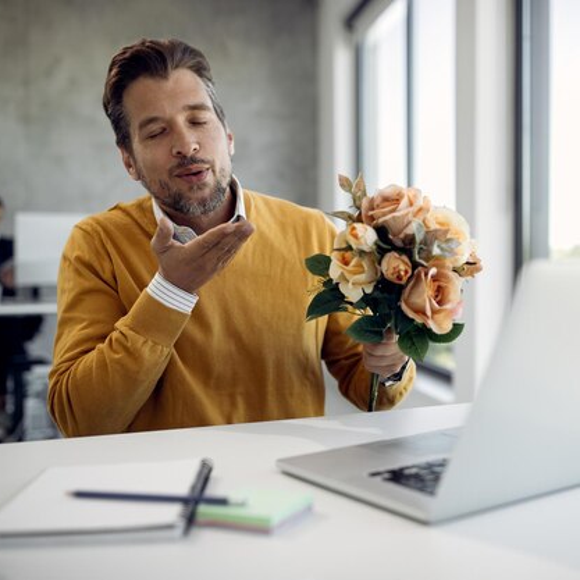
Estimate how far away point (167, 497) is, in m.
0.631
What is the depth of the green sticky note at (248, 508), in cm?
62.3
